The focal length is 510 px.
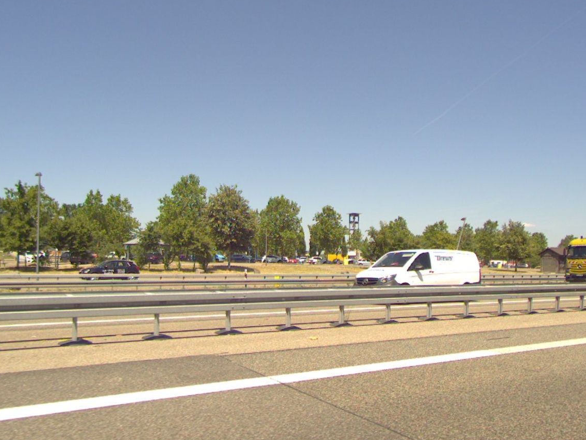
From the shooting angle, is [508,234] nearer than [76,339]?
No

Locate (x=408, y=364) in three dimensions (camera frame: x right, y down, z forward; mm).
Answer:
(1485, 1808, 6650)

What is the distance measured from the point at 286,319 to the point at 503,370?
422cm

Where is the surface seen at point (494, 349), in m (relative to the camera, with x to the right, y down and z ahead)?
(3.02, 1.89, 7.90)

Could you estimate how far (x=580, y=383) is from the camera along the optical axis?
607 cm

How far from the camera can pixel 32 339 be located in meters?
7.18

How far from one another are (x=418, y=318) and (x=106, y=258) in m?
35.8

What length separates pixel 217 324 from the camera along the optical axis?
942 centimetres

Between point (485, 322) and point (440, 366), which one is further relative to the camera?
point (485, 322)

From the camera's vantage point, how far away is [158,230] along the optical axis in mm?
44489

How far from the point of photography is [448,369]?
6.43 meters

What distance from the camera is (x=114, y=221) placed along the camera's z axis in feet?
241

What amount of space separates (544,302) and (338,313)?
8.40 metres

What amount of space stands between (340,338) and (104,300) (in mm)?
3795

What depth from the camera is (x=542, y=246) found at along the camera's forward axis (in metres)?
80.9

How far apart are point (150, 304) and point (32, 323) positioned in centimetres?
300

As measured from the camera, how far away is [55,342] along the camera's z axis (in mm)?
6988

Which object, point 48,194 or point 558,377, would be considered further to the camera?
point 48,194

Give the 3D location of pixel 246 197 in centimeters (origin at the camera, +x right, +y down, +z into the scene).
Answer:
(-473, -211, 5026)

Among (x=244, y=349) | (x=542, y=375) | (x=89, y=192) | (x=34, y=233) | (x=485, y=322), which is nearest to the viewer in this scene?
(x=542, y=375)

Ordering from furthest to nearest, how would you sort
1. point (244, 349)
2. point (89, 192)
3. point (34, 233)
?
point (89, 192) > point (34, 233) > point (244, 349)

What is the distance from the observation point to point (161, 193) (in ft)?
232

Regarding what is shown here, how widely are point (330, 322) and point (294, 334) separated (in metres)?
1.96
